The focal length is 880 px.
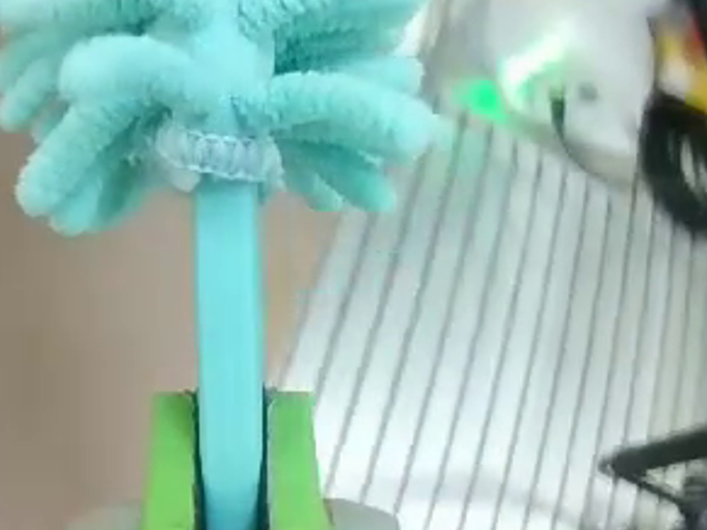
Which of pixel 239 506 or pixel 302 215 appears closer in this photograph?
pixel 239 506

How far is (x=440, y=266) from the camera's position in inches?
29.64

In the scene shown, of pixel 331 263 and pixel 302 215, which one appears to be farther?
pixel 331 263

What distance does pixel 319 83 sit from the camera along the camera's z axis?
0.415ft

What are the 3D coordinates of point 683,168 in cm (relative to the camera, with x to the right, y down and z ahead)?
(36.4, -10.0, 92.0)

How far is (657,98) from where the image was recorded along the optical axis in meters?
0.913

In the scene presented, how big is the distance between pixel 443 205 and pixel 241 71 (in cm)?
66.0

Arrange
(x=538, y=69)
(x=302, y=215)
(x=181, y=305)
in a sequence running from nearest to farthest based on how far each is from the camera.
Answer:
(x=181, y=305) < (x=302, y=215) < (x=538, y=69)

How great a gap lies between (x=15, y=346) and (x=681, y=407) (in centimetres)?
64.5

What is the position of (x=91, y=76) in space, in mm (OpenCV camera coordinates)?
(-35, -26, 114)

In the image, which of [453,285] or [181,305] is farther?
[453,285]

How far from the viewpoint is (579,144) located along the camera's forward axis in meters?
0.852

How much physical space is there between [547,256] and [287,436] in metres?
0.701

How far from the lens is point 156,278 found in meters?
0.484

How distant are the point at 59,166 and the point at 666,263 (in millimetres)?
845

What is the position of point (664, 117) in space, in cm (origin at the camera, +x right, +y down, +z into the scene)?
(34.6, -15.6, 92.5)

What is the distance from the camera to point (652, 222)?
0.889 metres

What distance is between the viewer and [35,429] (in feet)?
1.403

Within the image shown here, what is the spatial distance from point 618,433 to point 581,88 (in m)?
0.324

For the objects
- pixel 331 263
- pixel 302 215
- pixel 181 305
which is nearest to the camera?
pixel 181 305

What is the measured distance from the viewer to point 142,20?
0.121 m

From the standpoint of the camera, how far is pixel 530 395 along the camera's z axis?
0.755 meters

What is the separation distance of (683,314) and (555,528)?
27.9 centimetres
